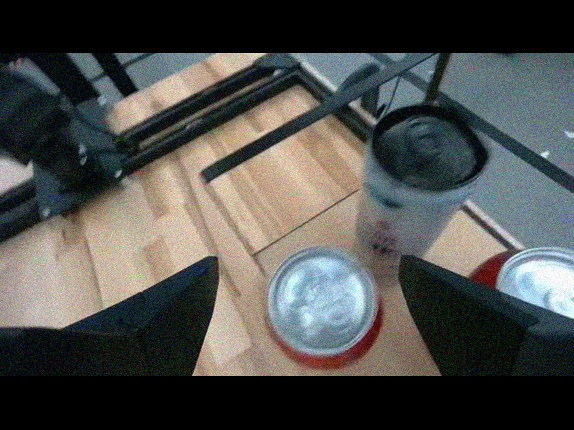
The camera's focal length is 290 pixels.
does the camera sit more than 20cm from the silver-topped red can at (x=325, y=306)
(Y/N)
N.
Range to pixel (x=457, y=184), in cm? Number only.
13.1
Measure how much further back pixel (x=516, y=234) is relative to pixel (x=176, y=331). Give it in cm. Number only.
106.0
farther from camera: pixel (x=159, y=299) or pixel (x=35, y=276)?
pixel (x=35, y=276)
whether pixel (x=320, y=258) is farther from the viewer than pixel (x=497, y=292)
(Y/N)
Y.
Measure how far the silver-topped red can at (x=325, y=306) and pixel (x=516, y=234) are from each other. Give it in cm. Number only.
133.3
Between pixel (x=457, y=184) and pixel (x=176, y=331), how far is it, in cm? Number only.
12.8
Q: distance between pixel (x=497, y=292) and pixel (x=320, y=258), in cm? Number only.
9.0
